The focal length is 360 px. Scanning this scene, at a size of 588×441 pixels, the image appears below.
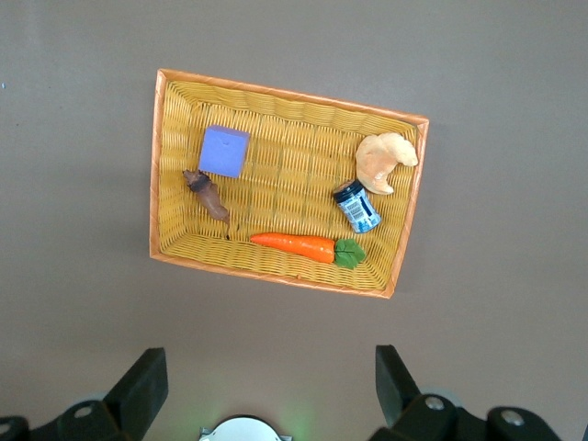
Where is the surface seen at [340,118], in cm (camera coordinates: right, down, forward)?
(6.5, -15.3, 52.3)

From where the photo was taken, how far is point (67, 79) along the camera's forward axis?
21.47 inches

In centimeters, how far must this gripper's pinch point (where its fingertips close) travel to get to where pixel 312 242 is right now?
41.8

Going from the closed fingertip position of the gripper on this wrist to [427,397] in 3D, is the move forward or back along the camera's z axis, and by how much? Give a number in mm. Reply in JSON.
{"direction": "back", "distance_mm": 56}

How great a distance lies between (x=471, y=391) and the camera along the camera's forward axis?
2.190 ft

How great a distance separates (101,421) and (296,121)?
505 millimetres

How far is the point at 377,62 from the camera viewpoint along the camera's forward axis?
0.54 meters

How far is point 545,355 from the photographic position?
650mm

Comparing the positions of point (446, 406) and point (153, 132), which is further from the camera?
point (153, 132)

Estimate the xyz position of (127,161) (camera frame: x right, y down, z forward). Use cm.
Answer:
(-27.3, -9.8, 57.2)

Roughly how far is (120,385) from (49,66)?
1.991ft

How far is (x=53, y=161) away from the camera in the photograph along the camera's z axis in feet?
1.88

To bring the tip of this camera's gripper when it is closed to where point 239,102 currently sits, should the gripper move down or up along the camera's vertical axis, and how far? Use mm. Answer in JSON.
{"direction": "up", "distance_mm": 235}

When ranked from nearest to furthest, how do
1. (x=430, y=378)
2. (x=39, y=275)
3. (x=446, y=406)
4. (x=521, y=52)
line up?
(x=446, y=406) → (x=521, y=52) → (x=39, y=275) → (x=430, y=378)

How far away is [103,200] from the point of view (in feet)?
1.92

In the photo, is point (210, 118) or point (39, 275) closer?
point (210, 118)

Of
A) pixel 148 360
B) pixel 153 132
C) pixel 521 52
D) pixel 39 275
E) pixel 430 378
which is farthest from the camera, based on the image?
pixel 430 378

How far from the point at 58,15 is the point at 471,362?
896mm

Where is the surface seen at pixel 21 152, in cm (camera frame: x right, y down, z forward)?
(-44.4, -11.2, 57.0)

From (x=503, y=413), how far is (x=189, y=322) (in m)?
0.60

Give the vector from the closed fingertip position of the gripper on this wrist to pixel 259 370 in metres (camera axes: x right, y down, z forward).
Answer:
(-0.057, 0.216, 0.492)

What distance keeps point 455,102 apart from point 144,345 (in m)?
0.67

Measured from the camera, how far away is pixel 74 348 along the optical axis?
0.65 metres

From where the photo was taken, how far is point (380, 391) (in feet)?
0.46

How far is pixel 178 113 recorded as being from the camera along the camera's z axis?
52.2cm

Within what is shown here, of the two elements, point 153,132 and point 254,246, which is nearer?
point 153,132

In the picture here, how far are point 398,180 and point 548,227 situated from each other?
28.4 centimetres
